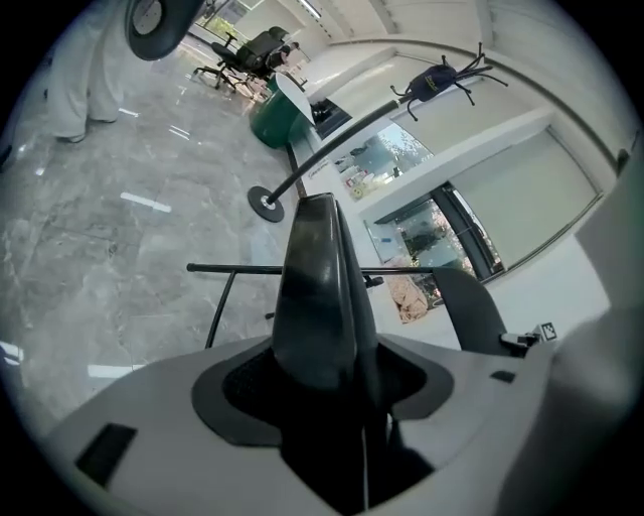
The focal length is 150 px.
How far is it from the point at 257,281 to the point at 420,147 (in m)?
1.572

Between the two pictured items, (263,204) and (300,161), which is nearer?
(263,204)

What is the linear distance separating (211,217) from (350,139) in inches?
58.38

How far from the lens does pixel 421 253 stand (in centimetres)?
104.7

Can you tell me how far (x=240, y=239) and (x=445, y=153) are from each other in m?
1.325

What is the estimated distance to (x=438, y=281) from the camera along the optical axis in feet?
0.717

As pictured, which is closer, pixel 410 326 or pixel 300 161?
pixel 410 326

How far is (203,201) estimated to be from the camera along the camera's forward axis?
0.578 m

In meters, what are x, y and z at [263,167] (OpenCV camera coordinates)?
(-0.536, -0.786, 1.126)

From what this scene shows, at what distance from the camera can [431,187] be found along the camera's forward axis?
91.9cm

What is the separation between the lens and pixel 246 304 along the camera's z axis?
22.15 inches

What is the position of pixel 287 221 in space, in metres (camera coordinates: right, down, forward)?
(-0.284, -0.284, 1.079)

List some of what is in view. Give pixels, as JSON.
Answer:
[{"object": "backrest", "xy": [472, 307]}]

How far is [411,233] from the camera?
3.663ft

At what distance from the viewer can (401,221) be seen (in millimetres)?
1172

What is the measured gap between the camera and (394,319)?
30.66 inches

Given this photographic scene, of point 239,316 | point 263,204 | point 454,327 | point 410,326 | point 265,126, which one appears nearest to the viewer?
point 454,327

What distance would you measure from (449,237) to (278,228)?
1225 millimetres
